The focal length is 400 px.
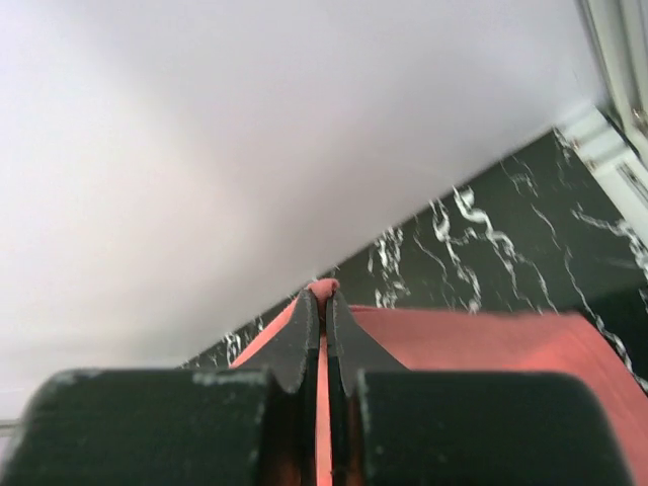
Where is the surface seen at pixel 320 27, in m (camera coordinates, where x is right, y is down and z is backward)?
(-0.005, -0.156, -0.280)

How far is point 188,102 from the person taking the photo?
1.004 feet

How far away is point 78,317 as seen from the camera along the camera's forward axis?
0.544 meters

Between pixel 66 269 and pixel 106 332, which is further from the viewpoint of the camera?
pixel 106 332

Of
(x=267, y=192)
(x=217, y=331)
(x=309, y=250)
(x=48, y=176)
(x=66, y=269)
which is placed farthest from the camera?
(x=217, y=331)

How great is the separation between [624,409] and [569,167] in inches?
9.09

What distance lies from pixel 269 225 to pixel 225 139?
0.469 feet

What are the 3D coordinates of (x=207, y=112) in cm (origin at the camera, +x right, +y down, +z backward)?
(-9.7, -10.8, -31.7)

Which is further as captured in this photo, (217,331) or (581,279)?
(217,331)

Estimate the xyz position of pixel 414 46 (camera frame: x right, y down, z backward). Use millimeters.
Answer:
(68, -158, -309)

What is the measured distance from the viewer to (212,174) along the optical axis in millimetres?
376

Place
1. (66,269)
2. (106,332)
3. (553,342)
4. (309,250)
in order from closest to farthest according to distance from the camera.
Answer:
1. (553,342)
2. (66,269)
3. (309,250)
4. (106,332)

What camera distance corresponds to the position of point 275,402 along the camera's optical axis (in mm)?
40

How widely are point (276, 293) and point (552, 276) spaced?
38.7cm

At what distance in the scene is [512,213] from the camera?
17.00 inches

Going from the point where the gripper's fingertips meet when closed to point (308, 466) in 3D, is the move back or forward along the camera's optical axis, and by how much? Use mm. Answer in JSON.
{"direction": "back", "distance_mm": 82}

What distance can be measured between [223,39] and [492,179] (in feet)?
1.077

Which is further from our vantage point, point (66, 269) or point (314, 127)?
point (66, 269)

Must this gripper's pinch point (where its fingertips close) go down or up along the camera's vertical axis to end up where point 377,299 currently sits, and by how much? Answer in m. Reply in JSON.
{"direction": "down", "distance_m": 0.049}

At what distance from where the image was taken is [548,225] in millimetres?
403

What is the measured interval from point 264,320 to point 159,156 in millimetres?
384

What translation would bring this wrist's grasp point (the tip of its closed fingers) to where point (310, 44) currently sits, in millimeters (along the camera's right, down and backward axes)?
(-11, -168, -139)

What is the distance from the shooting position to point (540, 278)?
0.396 m

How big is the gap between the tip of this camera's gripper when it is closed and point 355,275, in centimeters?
41.2

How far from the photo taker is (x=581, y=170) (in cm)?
39.5

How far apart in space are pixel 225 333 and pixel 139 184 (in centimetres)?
41.4

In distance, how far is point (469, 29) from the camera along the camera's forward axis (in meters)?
0.308
